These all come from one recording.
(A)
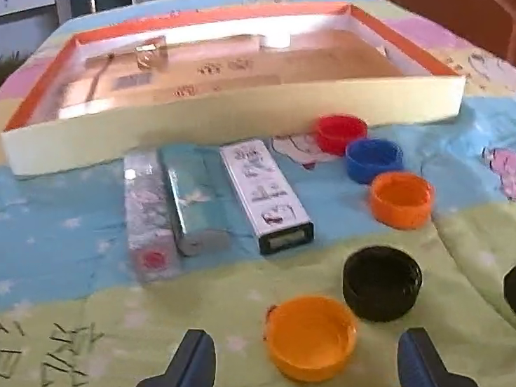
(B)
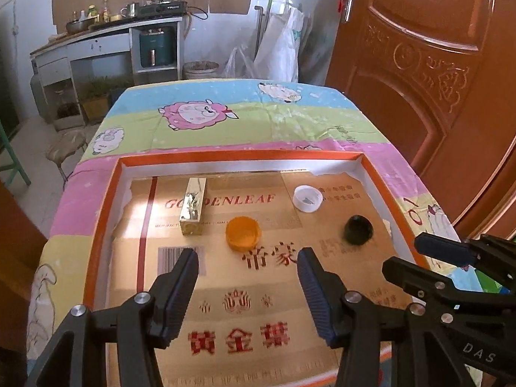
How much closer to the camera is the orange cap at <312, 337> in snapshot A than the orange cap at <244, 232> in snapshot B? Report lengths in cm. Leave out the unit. 5.1
